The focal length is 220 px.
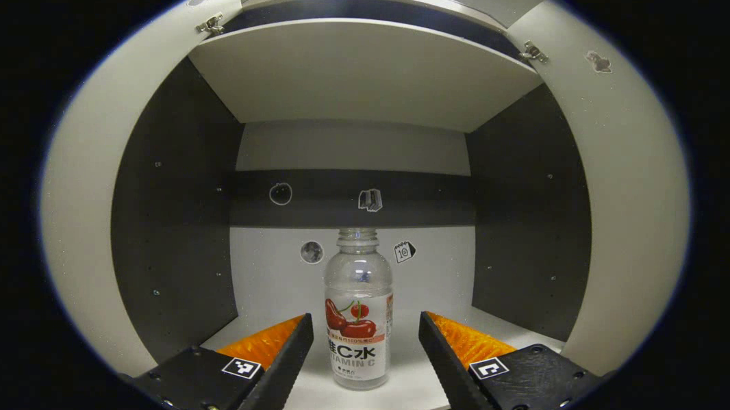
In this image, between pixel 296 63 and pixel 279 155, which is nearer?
pixel 296 63

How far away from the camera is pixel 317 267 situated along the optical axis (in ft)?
1.164

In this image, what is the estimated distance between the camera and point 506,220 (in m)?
0.310

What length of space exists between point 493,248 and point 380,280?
0.286m

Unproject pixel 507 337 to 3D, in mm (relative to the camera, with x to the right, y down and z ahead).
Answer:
(216, 220, 217)

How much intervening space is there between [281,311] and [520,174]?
485 millimetres

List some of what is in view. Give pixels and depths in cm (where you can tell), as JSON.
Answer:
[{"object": "bottle", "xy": [357, 312], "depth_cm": 14.8}, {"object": "cabinet shelf", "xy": [411, 397]}]

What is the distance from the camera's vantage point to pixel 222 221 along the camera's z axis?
1.023ft

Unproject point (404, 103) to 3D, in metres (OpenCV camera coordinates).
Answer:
(0.065, -0.196, 0.331)

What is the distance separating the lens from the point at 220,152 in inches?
11.51

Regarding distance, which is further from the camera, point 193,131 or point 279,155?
point 279,155

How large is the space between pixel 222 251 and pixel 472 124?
534 mm

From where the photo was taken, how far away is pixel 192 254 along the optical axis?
215 mm

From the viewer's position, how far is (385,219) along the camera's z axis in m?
0.381

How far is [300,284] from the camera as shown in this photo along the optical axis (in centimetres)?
34.7

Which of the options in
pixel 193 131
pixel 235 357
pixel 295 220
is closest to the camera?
pixel 235 357

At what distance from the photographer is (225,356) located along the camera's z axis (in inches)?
2.50

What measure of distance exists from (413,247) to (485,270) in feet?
0.510
